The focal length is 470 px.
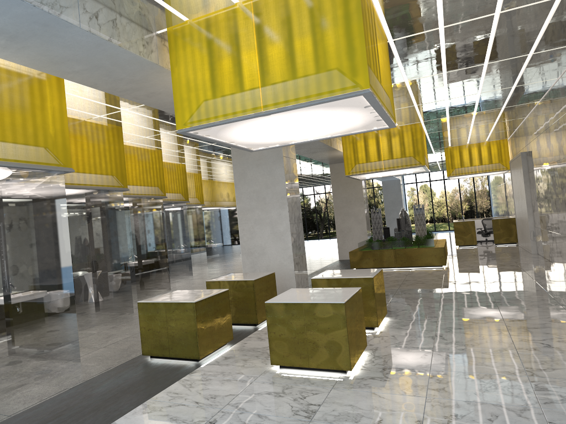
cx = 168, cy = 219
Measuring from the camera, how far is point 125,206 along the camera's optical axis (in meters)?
24.4

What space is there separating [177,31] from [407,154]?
48.4ft

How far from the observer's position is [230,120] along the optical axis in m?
7.48

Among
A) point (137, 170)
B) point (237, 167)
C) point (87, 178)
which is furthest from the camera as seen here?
point (137, 170)

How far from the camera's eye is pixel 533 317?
9.83 meters

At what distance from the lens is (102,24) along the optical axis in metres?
6.91

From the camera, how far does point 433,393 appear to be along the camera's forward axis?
632cm

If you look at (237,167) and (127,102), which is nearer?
(127,102)

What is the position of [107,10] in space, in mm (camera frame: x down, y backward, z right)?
(-3123, -7041, -897)

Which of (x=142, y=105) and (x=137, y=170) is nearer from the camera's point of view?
(x=142, y=105)

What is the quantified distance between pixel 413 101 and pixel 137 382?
13.0m

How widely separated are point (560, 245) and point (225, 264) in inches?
674

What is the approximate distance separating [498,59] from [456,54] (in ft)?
5.18

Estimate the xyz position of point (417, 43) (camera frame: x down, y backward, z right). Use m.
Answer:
(-3.65, -9.78, 5.18)

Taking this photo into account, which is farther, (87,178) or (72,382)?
(87,178)

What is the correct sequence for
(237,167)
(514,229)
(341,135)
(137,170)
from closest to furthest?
(341,135) → (237,167) → (137,170) → (514,229)

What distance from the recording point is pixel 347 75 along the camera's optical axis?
6559mm

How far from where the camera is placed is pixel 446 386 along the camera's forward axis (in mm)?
6506

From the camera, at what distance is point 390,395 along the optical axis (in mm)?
6373

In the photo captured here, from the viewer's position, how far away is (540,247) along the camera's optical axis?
20005mm

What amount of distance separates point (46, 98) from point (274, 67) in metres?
4.51

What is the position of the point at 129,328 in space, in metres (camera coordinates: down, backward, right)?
(2.89, -12.50, -1.04)

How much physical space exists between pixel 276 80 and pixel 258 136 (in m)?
2.11
